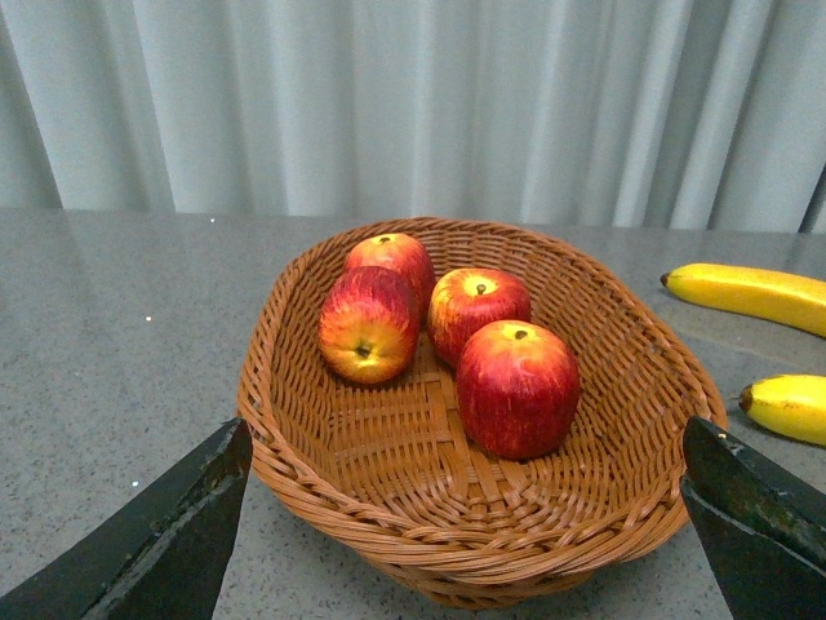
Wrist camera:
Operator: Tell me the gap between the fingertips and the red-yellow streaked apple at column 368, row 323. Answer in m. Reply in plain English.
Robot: From the end effector fingertips to the red-yellow streaked apple at column 368, row 323 it is 0.212 meters.
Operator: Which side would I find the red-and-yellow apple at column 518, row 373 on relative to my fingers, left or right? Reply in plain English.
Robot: With the gripper as reference, the red-and-yellow apple at column 518, row 373 sits to the right.
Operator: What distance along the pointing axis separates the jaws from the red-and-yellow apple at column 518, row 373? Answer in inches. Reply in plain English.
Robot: Ignoring sideways offset, the red-and-yellow apple at column 518, row 373 is ahead of the fingertips along the approach axis by 5.2 inches.
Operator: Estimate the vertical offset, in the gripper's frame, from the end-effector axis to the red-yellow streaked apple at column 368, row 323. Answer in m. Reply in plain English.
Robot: In gripper coordinates, the vertical correction needed to align with the red-yellow streaked apple at column 368, row 323 is 0.089 meters down.
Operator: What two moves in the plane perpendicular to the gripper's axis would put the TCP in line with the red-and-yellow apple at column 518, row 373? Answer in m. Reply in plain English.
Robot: To center the red-and-yellow apple at column 518, row 373 on the tool axis, the gripper moves 0.044 meters right and 0.084 meters down.
